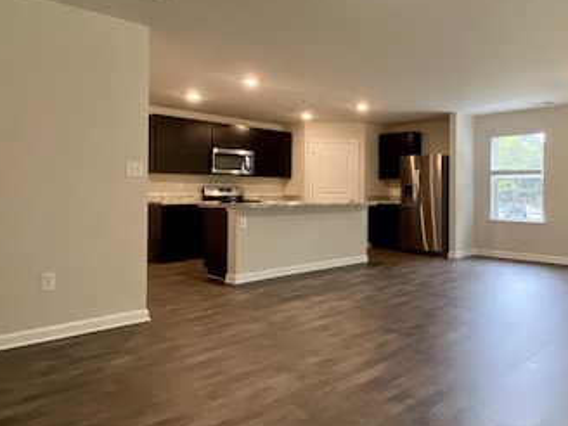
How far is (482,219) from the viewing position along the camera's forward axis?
7.53 m

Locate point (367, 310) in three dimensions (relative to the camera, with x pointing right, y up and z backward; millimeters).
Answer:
(790, -876, -4253)

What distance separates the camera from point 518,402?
7.48ft

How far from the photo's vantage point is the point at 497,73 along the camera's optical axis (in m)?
4.76

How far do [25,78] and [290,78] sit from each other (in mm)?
2676

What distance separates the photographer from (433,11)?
10.5 feet

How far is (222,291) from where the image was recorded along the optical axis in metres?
5.32

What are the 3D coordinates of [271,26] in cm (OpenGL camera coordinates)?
(-7, 150, -381)

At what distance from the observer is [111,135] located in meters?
4.02

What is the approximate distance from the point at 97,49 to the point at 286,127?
5.76 meters

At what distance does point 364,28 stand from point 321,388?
269 centimetres

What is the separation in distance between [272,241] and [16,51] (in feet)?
10.6

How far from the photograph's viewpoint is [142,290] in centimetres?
424

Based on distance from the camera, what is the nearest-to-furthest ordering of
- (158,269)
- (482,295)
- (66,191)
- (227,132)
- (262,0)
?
(262,0) < (66,191) < (482,295) < (158,269) < (227,132)

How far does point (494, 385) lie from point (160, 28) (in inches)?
143

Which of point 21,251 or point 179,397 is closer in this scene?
point 179,397

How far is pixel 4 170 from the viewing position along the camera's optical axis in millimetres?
3659

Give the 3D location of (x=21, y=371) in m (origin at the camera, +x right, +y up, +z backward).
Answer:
(-1.48, -0.92, -3.27)

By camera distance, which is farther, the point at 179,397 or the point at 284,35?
the point at 284,35

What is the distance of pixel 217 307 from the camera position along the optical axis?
15.2 feet

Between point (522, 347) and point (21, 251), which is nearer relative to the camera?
point (522, 347)

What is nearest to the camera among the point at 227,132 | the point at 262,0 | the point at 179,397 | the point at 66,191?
the point at 179,397

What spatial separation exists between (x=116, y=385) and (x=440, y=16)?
318 centimetres
